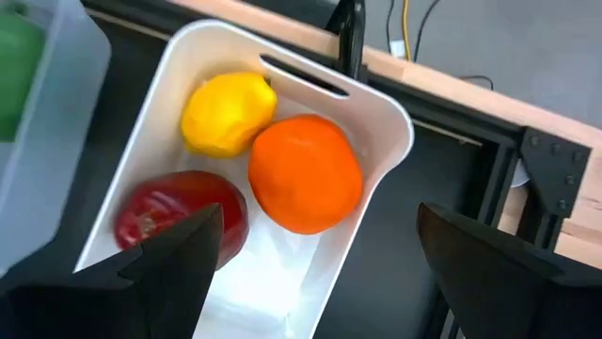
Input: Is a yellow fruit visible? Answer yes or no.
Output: Yes
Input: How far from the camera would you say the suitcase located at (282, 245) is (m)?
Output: Not found
